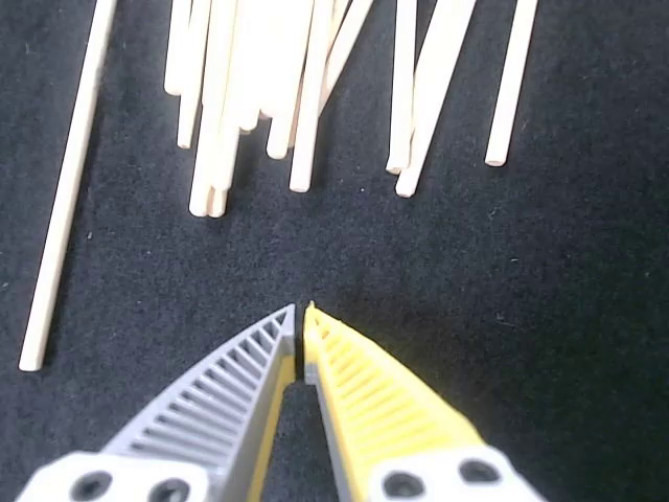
- For the log: distance between the spot at pixel (465, 29) and the chopsticks near (304, 94) in m? Leave out the unit.
= 0.056
- How far apart are the spot at pixel (109, 72) and the spot at pixel (653, 406) in real space, point to point in m? Leave out the unit.
= 0.197
- How far is the spot at pixel (653, 406) from where the picture was taken in m? Leave out the unit.
= 0.134
- For this image, determine the depth of the chopsticks near (304, 94). (in m) Leave out the unit.
= 0.150
